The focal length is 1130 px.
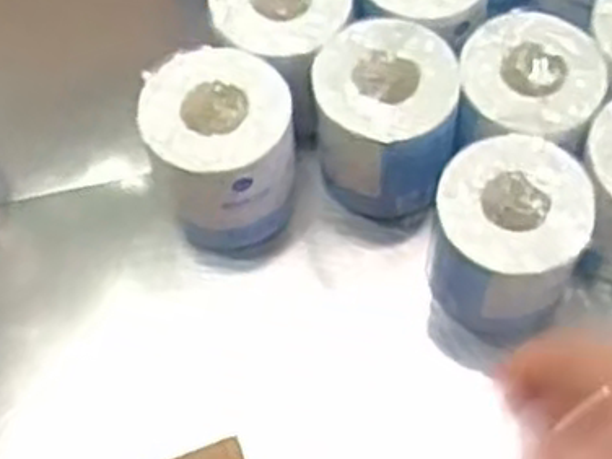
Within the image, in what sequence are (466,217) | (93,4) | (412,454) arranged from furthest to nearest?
1. (93,4)
2. (412,454)
3. (466,217)

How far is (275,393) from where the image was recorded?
869mm

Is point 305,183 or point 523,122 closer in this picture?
point 523,122

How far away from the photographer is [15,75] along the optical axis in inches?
45.42

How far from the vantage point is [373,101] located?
0.751m

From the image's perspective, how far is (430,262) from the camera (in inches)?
32.24

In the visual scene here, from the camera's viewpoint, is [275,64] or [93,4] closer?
[275,64]

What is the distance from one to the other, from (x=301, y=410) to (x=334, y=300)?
0.293 feet

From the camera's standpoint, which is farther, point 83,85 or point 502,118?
point 83,85

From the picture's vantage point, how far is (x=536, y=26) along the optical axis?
0.777 metres

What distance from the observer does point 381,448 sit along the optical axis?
0.845 m

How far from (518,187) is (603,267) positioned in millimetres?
115

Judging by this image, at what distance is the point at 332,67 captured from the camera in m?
0.764

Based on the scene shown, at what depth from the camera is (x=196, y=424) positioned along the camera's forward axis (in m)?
0.871

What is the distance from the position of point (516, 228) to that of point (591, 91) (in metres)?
0.120

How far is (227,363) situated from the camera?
86.6 cm

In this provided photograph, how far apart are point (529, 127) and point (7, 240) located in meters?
0.407

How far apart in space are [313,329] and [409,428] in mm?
104

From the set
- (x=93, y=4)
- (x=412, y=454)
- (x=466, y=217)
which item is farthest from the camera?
(x=93, y=4)

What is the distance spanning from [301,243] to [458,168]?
0.556 feet

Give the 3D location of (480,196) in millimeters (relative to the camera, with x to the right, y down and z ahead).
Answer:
(112, -21, 714)

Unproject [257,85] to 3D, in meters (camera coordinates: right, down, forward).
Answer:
(-0.032, -0.096, 0.757)

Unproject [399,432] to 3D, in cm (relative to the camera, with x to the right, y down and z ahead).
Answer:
(7.0, 15.2, 84.1)
